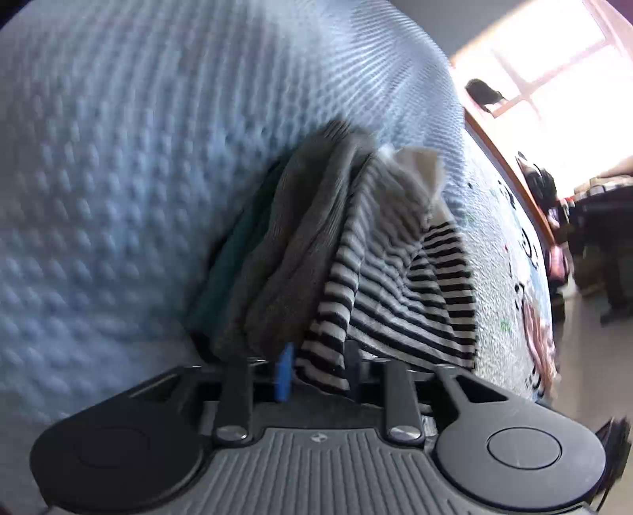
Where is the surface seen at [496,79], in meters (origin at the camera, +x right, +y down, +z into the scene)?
(1.570, -1.746, 1.803)

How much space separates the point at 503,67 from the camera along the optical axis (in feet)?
5.526

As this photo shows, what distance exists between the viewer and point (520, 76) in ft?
5.458

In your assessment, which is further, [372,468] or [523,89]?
[523,89]

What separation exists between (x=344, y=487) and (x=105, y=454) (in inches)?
2.04

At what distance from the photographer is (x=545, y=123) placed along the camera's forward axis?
1844 mm

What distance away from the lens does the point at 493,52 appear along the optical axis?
1.620 metres

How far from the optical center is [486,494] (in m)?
0.038

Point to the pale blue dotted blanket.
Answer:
(119, 198)

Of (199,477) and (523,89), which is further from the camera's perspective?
(523,89)

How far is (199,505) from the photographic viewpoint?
37 millimetres

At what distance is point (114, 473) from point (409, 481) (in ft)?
0.197

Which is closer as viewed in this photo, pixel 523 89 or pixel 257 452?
pixel 257 452

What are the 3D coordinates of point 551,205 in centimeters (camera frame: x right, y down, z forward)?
(157.4, -48.4, 148.2)

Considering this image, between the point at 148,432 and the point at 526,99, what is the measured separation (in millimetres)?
3065

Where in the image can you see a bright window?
[554,67]

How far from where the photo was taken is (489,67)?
174.9cm

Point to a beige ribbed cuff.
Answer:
(419, 166)

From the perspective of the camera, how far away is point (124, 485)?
37 millimetres

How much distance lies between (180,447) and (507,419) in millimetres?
79
